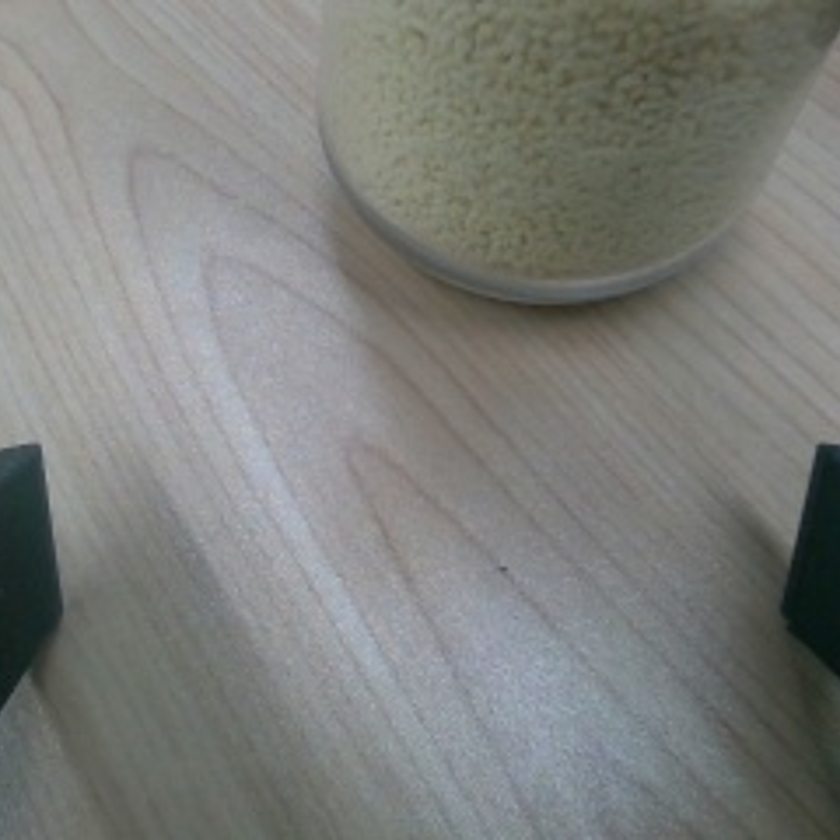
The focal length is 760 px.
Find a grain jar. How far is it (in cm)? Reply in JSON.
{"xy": [565, 134], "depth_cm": 6.9}
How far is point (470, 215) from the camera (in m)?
0.081
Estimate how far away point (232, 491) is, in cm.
8.3
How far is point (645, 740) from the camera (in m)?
0.071
